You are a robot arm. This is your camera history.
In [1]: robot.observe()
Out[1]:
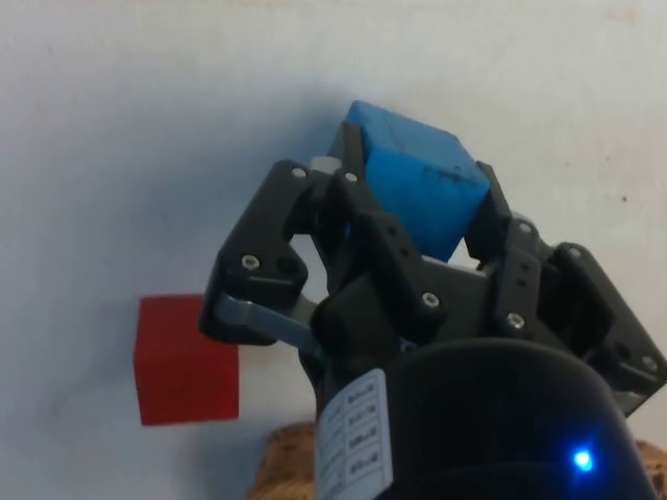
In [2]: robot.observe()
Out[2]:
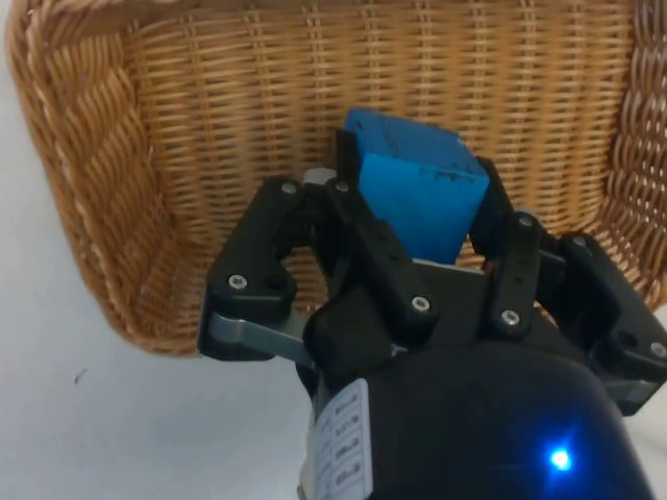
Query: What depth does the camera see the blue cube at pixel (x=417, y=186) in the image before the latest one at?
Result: Roughly 21.2 cm from the viewpoint.
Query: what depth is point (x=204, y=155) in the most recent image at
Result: I'd say 31.7 cm.
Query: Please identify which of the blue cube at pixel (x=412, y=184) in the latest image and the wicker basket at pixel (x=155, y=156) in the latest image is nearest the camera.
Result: The blue cube sits closer.
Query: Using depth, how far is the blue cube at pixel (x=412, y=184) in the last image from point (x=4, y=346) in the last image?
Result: It's about 30.9 cm.
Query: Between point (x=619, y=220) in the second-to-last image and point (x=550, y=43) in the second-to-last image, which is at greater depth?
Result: Looks like point (x=619, y=220) in the second-to-last image.
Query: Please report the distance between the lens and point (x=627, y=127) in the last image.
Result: That's 32.8 cm.
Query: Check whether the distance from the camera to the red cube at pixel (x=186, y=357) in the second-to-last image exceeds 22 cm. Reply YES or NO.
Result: YES.
